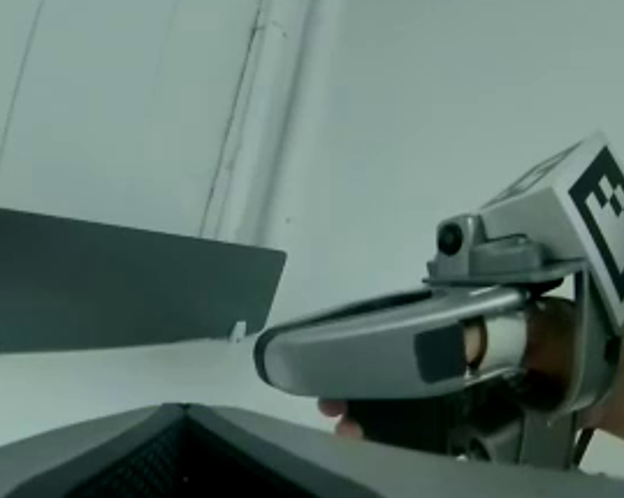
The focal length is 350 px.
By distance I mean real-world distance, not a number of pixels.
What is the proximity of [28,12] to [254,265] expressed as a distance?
2.357ft

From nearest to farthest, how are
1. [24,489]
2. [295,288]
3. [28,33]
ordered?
[24,489]
[28,33]
[295,288]

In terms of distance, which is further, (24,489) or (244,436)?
(244,436)

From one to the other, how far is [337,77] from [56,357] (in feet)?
3.72

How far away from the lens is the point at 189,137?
0.75m

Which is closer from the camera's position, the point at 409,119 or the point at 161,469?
the point at 161,469

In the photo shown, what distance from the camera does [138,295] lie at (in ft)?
1.95

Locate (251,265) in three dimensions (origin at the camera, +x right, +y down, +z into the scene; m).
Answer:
(-0.142, 0.040, 0.844)

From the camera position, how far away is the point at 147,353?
0.64m

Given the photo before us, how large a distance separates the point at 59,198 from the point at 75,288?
7.27 inches

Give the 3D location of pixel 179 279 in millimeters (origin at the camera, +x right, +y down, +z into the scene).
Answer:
(-261, 64, 668)

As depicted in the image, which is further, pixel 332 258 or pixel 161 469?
pixel 332 258

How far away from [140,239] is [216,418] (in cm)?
54.4

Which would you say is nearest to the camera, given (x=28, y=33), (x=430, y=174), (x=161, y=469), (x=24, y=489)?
(x=24, y=489)

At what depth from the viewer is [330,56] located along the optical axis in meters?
1.00

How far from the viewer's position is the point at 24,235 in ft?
1.26

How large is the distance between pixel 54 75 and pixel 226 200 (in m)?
0.47

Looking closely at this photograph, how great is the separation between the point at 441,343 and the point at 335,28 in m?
1.11

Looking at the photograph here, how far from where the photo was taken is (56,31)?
0.43m

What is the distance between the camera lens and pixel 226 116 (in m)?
0.83

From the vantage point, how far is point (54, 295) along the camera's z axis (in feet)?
1.48

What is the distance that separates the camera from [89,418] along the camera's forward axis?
0.39 m

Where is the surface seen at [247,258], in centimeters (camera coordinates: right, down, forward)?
(-15.0, 2.3, 82.3)
